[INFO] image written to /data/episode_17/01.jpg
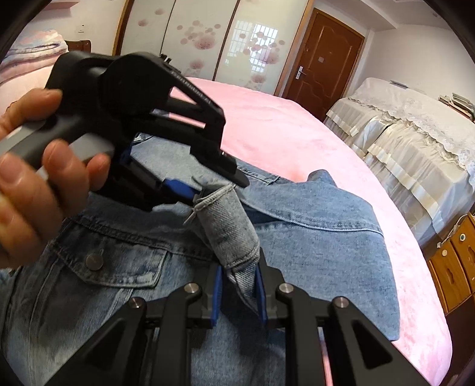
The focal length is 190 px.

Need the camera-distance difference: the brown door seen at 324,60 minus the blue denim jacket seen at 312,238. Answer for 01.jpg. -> The additional distance from the camera to the brown door seen at 324,60, beyond the blue denim jacket seen at 312,238, is 180.3 cm.
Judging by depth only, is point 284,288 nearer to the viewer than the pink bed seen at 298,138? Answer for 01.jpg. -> yep
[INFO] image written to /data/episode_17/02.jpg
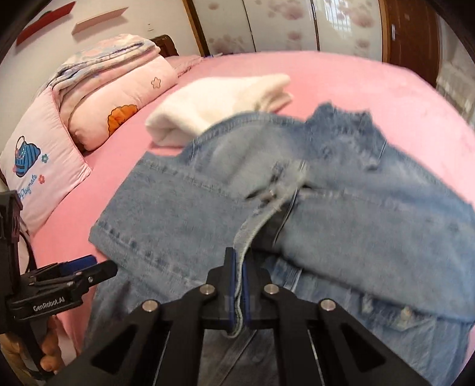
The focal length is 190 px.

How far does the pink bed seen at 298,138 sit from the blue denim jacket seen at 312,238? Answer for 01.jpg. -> The vector from the blue denim jacket seen at 312,238 to the pink bed seen at 298,138 has a length of 39.5 cm.
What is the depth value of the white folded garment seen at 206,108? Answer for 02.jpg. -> The estimated depth of the white folded garment seen at 206,108 from the camera is 35.1 cm.
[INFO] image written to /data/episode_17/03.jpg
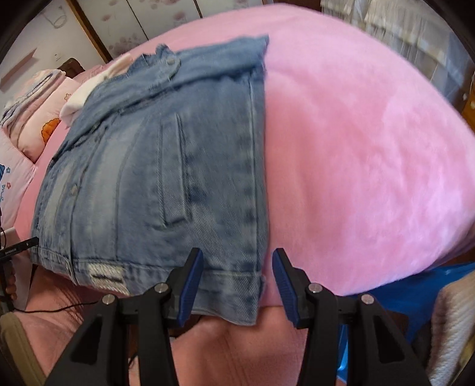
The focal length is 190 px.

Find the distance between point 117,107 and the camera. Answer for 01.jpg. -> The range from the camera to point 117,107 is 7.3 cm.
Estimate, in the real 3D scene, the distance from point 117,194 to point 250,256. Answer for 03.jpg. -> The segment joining point 117,194 and point 250,256 has a length of 14.0 cm.
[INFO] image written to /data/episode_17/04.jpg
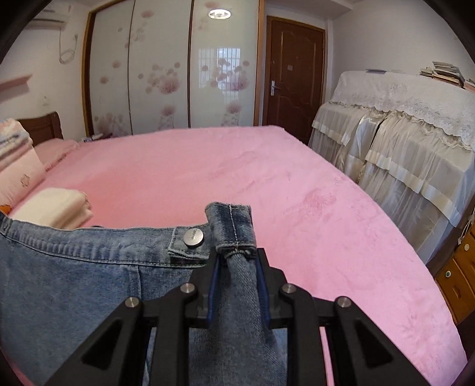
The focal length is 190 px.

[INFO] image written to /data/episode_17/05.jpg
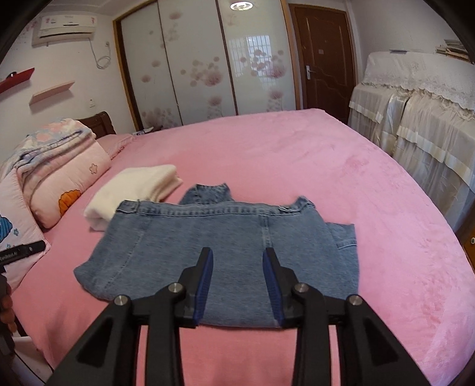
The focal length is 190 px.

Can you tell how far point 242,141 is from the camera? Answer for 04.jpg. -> Point 242,141 appears at a camera distance of 90.4 cm.
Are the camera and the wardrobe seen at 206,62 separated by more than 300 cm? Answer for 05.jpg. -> nope
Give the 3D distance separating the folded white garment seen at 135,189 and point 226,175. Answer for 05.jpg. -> Straight-line distance, the folded white garment seen at 135,189 to point 226,175: 29.6 cm.
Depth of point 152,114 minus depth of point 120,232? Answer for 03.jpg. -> Seen from the camera, point 152,114 lies further off than point 120,232 by about 6.1 cm.
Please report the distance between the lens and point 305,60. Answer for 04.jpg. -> From the look of it, point 305,60 is 202.1 cm from the camera.
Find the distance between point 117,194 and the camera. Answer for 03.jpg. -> The camera sees point 117,194 at a depth of 15.4 cm.
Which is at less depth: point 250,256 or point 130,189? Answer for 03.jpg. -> Of point 250,256 and point 130,189, nearest the camera position is point 250,256.
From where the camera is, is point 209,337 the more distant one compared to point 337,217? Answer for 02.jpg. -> nope
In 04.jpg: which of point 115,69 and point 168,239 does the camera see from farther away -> Seen from the camera, of point 115,69 and point 168,239 the further one is point 115,69.
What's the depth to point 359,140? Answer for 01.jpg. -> Relative to the camera, point 359,140 sits at a depth of 109.8 cm.
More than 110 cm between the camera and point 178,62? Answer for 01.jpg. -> yep
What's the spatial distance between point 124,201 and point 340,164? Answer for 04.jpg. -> Measured in 3D, the distance from point 124,201 to point 340,164 is 129.0 cm.
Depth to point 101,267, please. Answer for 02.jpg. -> The distance between the lens and point 101,267 is 13.3 cm.
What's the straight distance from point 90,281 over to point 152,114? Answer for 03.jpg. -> The segment joining point 90,281 and point 152,114 has a length of 20.7 cm.
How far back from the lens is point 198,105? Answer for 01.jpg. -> The distance from the camera to point 198,105 comes out to 10.1 cm.
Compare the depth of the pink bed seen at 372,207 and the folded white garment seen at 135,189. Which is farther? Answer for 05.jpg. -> Between the pink bed seen at 372,207 and the folded white garment seen at 135,189, the more distant from the lens is the folded white garment.
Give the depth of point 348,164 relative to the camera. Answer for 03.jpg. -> The depth of point 348,164 is 11.5 cm.
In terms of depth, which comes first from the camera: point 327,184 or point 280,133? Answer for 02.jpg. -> Of the two, point 327,184 and point 280,133, the one nearest the camera is point 327,184.
